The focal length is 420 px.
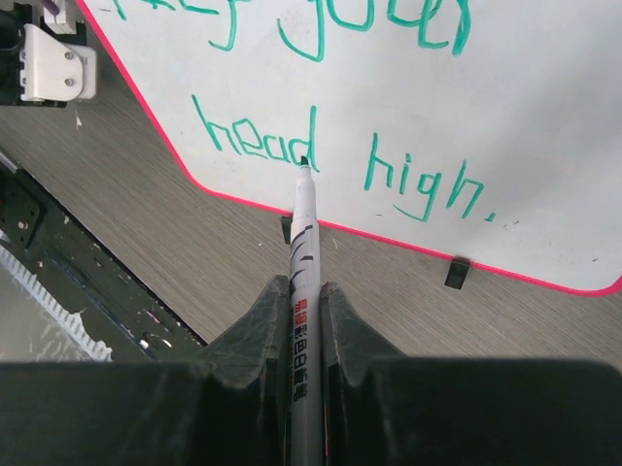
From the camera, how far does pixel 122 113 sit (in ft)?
1.499

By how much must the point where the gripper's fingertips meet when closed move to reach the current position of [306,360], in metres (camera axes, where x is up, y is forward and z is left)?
(-0.013, -0.042, 0.000)

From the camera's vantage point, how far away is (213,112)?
0.955 ft

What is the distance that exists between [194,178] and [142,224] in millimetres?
118

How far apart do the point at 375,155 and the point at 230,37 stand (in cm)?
10.6

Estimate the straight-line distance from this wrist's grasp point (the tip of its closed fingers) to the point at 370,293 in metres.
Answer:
0.231

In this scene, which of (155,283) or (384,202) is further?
(155,283)

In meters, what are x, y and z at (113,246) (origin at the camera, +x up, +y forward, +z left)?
(-0.015, 0.482, 0.227)

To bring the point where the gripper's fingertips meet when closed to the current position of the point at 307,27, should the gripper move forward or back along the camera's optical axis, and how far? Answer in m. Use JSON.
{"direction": "forward", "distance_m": 0.054}

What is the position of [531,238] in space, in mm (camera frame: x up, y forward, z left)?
(-3, 254, -135)

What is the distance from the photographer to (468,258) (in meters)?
0.302

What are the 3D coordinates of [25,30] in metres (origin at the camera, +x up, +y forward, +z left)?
(0.163, 0.338, 0.229)

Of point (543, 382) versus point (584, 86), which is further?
point (584, 86)

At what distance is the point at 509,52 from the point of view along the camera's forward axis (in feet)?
0.562

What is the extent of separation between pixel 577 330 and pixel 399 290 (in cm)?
13.6

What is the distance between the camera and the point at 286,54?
22.3 cm

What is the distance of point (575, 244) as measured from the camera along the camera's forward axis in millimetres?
240

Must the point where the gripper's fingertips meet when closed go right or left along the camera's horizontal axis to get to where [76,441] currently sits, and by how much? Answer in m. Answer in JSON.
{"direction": "left", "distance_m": 0.016}

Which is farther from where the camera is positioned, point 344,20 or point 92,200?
point 92,200

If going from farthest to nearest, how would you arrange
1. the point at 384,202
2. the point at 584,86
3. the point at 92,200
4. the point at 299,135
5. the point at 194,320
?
the point at 92,200 > the point at 194,320 > the point at 384,202 > the point at 299,135 > the point at 584,86

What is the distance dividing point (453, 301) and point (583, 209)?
0.481 feet

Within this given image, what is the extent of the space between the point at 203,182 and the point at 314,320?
11.50 inches

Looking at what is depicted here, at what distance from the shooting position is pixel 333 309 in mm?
109

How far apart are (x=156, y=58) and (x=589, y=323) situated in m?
0.357

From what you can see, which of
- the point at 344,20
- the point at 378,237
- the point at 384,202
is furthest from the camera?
the point at 378,237

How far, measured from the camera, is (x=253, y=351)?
0.083 meters

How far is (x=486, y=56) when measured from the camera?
0.177 metres
